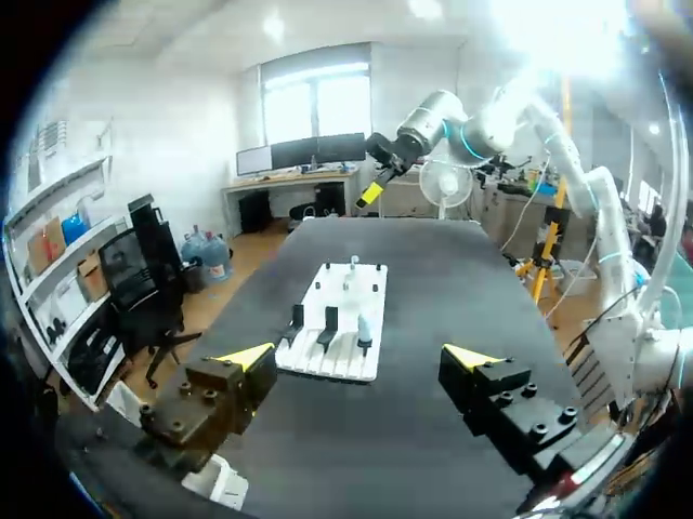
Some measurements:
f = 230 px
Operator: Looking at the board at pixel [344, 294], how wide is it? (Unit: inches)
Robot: About 6.0in.
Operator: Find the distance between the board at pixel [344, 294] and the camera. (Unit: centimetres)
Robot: Estimated at 44.8cm.
